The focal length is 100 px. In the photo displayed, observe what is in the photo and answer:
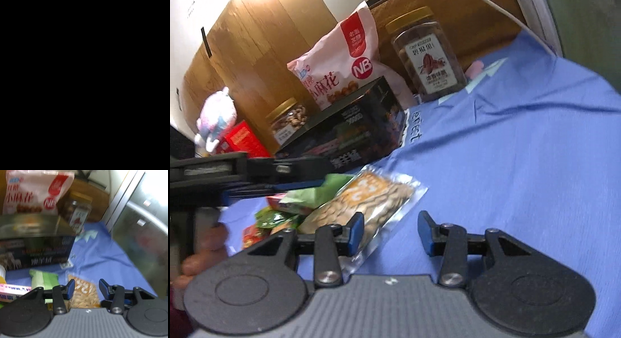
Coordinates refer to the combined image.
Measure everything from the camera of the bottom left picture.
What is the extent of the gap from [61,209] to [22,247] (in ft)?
0.809

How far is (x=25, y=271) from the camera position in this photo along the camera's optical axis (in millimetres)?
179

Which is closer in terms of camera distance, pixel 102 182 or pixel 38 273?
pixel 38 273

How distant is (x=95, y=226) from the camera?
1.661 ft

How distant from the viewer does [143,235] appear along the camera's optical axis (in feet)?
1.387

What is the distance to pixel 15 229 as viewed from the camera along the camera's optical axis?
14.9cm

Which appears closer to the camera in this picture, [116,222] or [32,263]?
[32,263]

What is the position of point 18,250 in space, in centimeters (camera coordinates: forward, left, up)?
(15.0, 12.2, 0.8)

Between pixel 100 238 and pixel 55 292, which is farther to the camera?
pixel 100 238

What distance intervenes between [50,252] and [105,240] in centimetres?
30.0

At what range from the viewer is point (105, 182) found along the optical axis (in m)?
0.384

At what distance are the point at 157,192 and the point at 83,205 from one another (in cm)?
40.5

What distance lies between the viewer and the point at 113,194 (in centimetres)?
47.0

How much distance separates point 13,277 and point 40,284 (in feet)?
0.246

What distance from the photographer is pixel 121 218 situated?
498mm

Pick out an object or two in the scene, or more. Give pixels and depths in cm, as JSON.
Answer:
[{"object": "green packet", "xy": [43, 280], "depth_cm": 15.3}, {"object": "dark box", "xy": [31, 250], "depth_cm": 16.8}]

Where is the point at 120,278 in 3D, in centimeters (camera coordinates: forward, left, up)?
(28.4, -11.5, -7.9)

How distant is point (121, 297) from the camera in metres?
0.073
